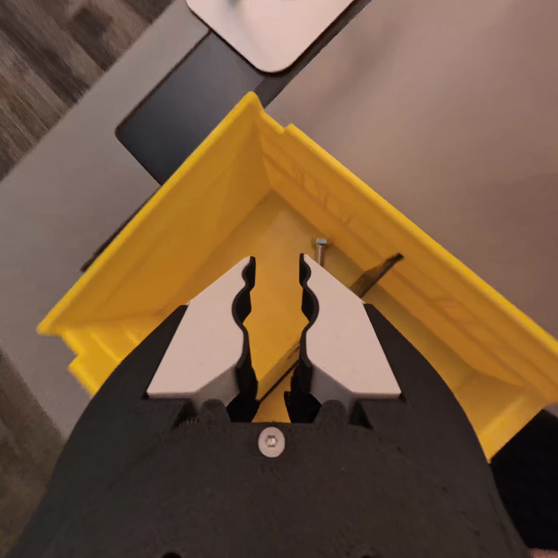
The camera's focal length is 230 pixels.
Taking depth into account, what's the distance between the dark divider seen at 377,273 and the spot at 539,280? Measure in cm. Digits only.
17.5
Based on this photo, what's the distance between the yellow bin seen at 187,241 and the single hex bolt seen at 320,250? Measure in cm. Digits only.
12.4
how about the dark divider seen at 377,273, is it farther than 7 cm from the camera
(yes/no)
Yes
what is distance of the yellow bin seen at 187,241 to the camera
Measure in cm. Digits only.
20.7
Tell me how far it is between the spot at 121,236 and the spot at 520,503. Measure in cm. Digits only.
37.4
